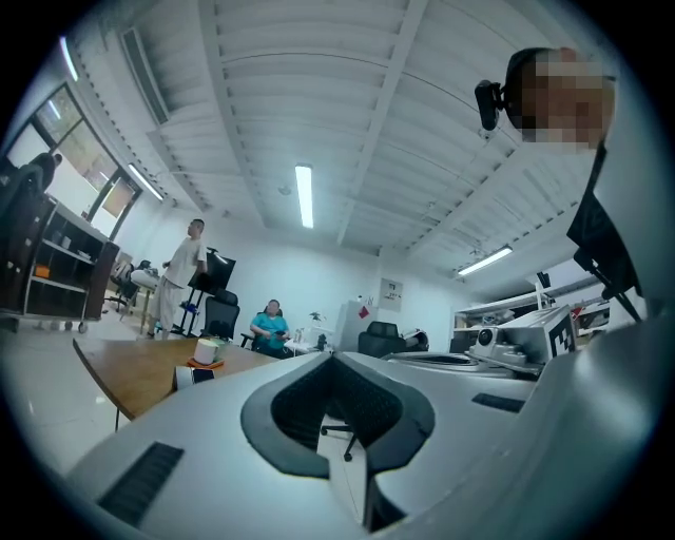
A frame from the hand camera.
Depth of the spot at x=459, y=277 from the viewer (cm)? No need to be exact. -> 356 centimeters
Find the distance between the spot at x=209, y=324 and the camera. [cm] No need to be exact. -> 159 centimeters
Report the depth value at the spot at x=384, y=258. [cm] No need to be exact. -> 332 centimeters
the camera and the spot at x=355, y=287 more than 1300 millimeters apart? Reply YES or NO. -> YES
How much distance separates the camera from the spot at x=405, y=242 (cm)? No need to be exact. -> 304 centimeters
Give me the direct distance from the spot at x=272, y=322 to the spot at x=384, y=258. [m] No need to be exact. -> 2.48 meters
